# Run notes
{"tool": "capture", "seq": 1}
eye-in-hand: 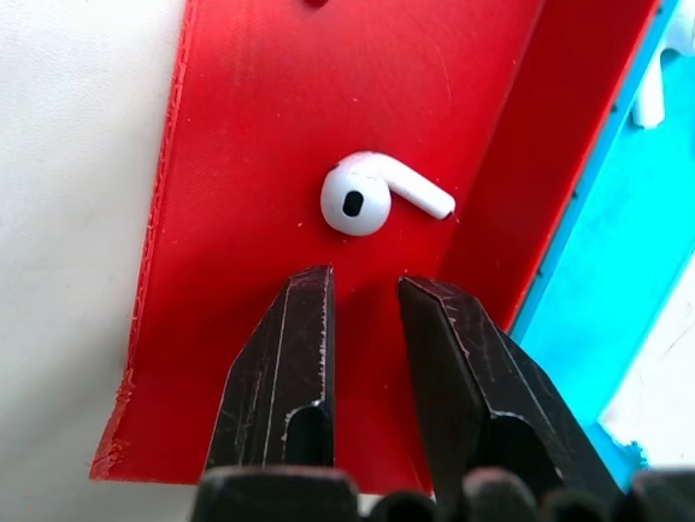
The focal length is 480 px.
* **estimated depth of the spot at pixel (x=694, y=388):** 6.3 inches
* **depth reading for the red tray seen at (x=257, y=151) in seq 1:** 3.7 inches
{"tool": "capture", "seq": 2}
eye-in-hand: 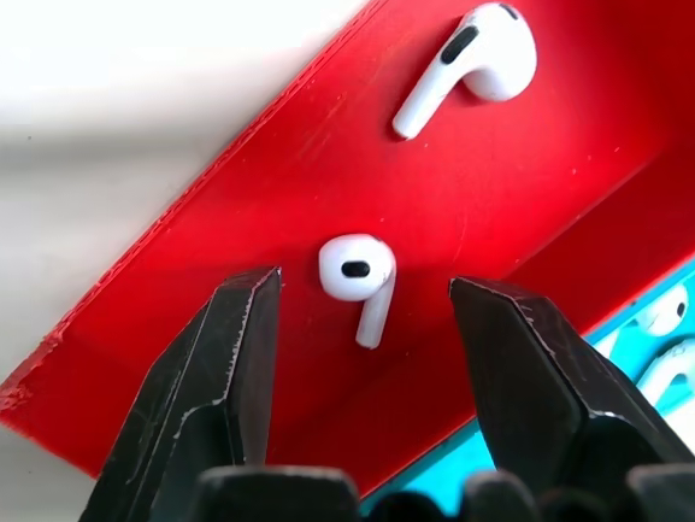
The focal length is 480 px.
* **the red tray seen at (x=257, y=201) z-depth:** 4.0 inches
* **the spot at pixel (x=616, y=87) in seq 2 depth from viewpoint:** 4.0 inches
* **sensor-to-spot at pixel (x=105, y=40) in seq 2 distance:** 3.6 inches
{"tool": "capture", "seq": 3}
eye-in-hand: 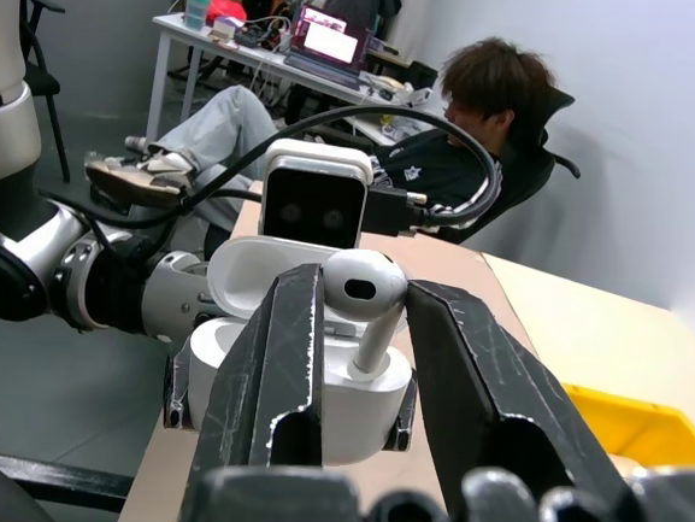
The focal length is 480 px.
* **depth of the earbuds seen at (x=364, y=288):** 4.1 inches
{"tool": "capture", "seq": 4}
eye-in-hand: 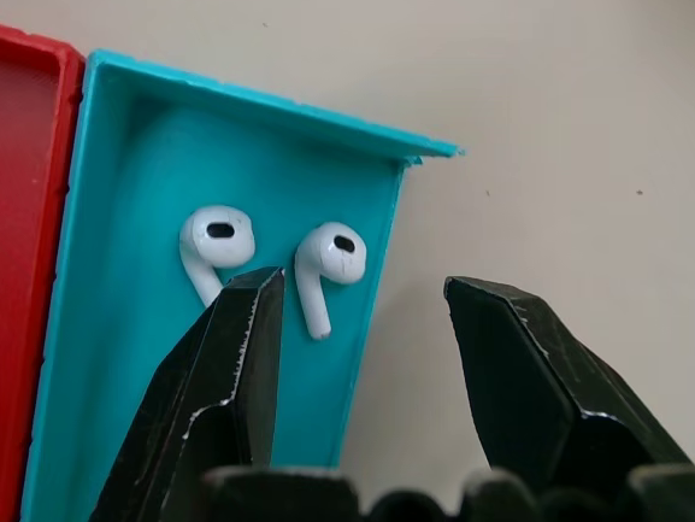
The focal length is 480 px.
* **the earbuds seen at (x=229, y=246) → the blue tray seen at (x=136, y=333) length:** 1.3 inches
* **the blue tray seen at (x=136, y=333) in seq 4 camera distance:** 4.6 inches
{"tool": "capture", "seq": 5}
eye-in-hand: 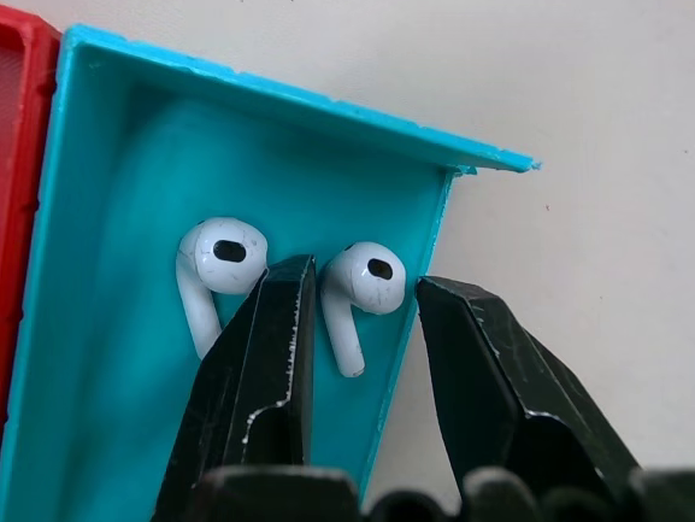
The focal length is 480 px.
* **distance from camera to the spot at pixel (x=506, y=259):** 4.6 inches
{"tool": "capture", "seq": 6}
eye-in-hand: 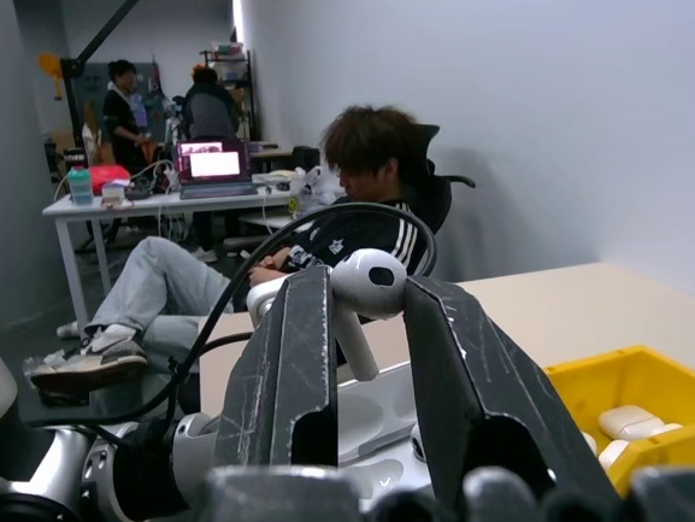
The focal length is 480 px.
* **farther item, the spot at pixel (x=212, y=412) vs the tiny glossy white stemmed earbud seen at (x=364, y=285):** the spot at pixel (x=212, y=412)
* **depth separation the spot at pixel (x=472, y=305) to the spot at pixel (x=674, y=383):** 14.9 inches
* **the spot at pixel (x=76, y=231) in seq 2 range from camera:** 4.1 inches
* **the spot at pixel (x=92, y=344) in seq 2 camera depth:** 4.2 inches
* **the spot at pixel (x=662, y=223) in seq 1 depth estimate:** 5.0 inches
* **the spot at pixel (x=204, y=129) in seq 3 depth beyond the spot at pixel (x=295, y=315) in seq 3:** 41.9 inches
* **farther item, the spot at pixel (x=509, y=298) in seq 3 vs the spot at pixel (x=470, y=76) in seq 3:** the spot at pixel (x=470, y=76) in seq 3
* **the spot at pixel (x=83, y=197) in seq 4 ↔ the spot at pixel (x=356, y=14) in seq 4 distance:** 3.1 inches
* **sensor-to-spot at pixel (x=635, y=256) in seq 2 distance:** 3.8 inches
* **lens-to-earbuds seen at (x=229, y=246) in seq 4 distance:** 4.4 inches
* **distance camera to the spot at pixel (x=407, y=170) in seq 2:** 4.1 inches
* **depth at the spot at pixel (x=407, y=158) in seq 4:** 4.8 inches
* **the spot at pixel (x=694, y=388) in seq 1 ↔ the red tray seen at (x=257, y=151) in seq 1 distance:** 6.4 inches
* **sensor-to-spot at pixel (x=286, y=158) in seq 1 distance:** 3.8 inches
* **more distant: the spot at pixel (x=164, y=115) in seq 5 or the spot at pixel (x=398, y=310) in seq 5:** the spot at pixel (x=398, y=310) in seq 5
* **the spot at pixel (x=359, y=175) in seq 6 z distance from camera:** 46.2 inches
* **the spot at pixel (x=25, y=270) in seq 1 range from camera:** 3.7 inches
